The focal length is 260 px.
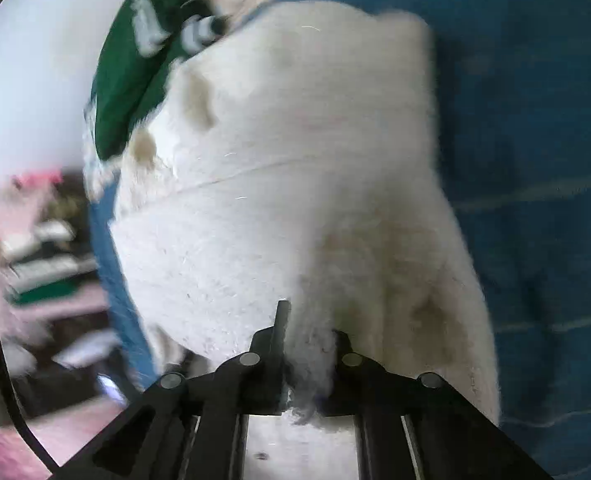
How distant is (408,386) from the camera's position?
62mm

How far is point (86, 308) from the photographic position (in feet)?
4.056

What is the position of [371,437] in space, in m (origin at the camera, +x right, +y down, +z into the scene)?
(0.018, 0.047, 0.046)

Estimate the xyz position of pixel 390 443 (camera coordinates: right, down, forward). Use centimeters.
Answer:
(2.2, 4.7, 4.3)

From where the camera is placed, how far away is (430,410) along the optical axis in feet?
0.168

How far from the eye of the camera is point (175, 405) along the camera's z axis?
0.056 meters

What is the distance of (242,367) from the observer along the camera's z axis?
0.246 feet

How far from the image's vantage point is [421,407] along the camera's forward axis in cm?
5.3

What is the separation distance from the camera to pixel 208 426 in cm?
4.9

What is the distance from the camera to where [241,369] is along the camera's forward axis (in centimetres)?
7.4

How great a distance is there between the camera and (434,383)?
0.060 metres
